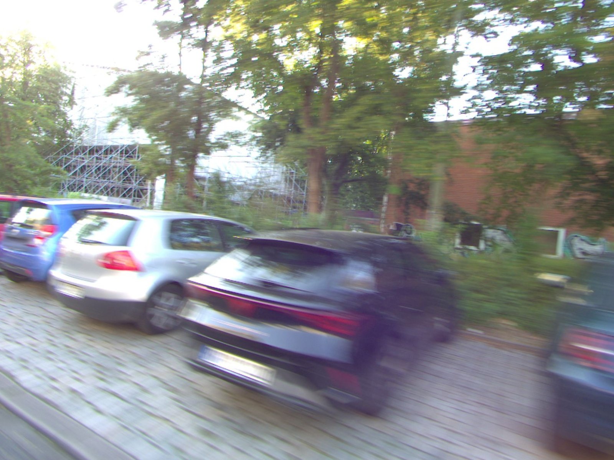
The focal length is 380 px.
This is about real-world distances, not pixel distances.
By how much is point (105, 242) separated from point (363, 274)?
3200 mm

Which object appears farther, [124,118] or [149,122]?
[124,118]

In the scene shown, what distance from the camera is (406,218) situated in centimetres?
2125

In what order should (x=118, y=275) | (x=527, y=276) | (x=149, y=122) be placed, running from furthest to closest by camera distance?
1. (x=149, y=122)
2. (x=527, y=276)
3. (x=118, y=275)

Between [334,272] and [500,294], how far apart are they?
5.05m

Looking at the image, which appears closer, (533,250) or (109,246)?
(109,246)

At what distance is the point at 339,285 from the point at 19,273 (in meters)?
5.58

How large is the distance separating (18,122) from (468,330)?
18.6m

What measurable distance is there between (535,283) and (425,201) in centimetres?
1326

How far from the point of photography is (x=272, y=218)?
9462 millimetres

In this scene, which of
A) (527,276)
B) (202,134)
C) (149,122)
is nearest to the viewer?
(527,276)

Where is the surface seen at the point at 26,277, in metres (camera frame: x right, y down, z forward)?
(-4.57, 0.75, 6.17)

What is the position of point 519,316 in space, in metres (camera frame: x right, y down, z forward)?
(3.48, 1.36, 6.17)

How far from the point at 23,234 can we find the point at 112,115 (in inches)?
196

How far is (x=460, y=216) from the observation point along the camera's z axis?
19.1 meters

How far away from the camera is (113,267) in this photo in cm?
425

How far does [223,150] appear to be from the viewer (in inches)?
458

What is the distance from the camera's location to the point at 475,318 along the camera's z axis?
19.8 ft

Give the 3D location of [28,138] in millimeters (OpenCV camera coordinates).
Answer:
(-11674, -3673, 16014)

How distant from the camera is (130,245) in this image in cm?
430

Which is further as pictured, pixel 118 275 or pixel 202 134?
pixel 202 134

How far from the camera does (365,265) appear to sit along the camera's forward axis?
114 inches

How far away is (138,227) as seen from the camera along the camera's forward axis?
175 inches
